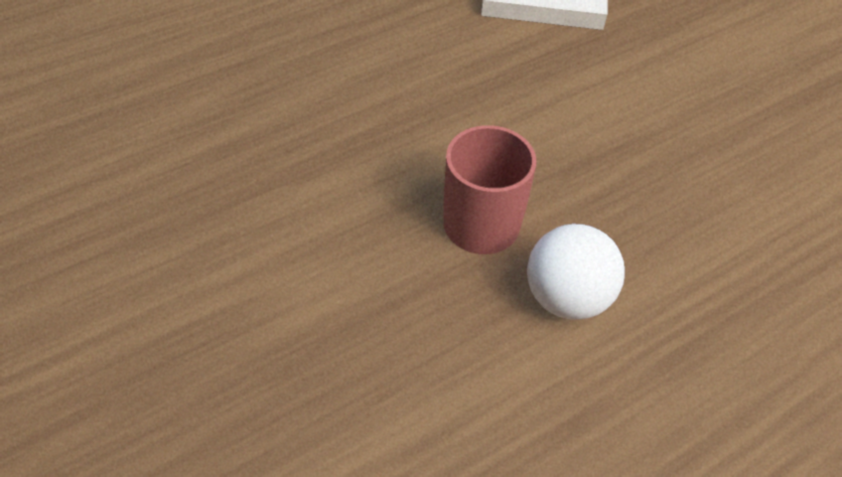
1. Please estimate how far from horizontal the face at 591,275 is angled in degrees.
about 39°
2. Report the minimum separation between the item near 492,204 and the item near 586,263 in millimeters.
about 15 mm
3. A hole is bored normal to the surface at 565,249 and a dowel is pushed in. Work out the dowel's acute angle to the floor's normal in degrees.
about 23°
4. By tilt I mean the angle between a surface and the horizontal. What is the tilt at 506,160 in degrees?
about 89°
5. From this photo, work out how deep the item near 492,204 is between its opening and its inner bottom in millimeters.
about 40 mm
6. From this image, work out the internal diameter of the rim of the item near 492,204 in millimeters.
about 34 mm
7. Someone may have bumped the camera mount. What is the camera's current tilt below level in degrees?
about 53°
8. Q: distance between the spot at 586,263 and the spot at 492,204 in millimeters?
about 45 mm
